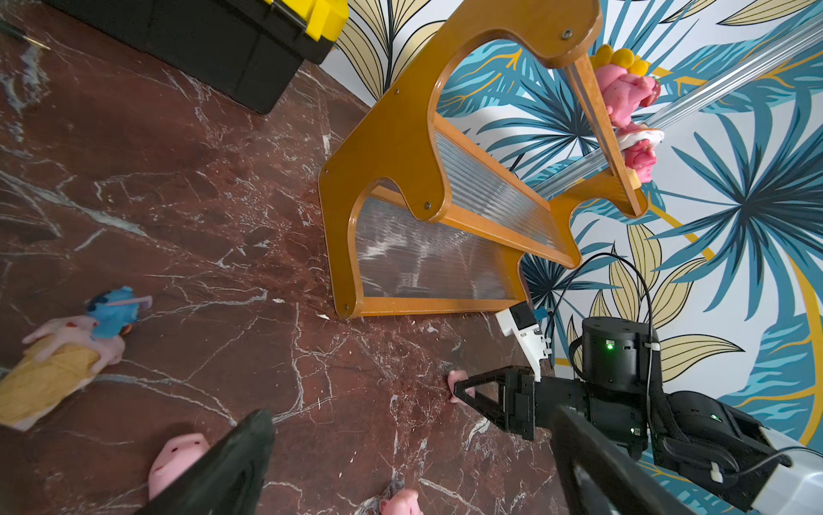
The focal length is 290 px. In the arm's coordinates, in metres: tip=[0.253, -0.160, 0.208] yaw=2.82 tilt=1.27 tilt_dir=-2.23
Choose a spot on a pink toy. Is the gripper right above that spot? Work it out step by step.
Pink toy: at (184, 449)
Spot straight below the gripper: (204, 457)
Error right in the image ~ -0.020 m
Error up in the image ~ 0.002 m
Image right, in the arm's axes = (cos(yaw), sin(yaw)) = (cos(2.82), sin(2.82)) = (-0.949, 0.316)
Image up, in the arm's axes = (-sin(yaw), cos(yaw)) = (-0.316, -0.949)
Move = error right * image right + error up * image up = -0.020 * (-0.949, 0.316) + 0.002 * (-0.316, -0.949) = (0.018, -0.008) m
New position = tip + move = (0.253, -0.160) + (0.018, -0.008) = (0.271, -0.168) m
Length of the move = sqrt(0.018**2 + (-0.008)**2) = 0.01970 m
Lined up (within 0.02 m)? 0.01970 < 0.02, so yes
